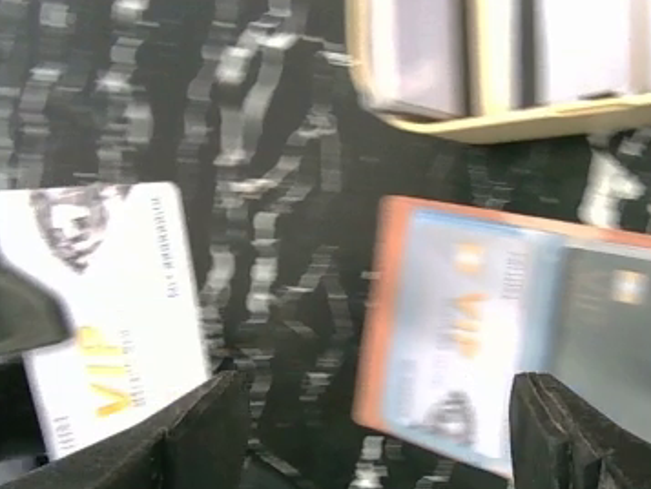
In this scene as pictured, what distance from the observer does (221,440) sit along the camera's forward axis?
0.423ft

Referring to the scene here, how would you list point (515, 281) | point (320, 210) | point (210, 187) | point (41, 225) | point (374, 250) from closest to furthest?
point (41, 225), point (515, 281), point (374, 250), point (320, 210), point (210, 187)

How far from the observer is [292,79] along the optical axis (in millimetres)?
366

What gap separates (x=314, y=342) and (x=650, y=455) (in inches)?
10.56

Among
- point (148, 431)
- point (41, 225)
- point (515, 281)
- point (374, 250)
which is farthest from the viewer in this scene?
point (374, 250)

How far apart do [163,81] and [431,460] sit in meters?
0.268

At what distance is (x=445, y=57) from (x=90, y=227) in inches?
5.77

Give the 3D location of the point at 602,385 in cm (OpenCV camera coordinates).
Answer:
(9.8, 5.0, 24.1)

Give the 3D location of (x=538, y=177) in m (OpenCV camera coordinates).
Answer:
(0.083, -0.026, 0.273)

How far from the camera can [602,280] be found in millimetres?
243

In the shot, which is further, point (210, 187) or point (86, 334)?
point (210, 187)

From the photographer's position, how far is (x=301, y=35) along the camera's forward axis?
0.362 meters

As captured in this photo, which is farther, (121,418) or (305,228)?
(305,228)

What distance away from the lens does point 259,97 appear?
15.00 inches

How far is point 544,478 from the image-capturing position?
113 millimetres

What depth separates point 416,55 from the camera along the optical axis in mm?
259

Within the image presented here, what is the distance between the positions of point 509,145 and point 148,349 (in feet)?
0.542

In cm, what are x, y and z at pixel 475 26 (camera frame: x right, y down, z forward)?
(5.8, -8.4, 27.8)

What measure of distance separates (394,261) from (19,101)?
1.197ft

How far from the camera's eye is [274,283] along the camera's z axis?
37.2 cm

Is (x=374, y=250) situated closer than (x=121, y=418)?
No

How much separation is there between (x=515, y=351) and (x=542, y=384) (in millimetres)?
142

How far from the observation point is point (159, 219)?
179mm
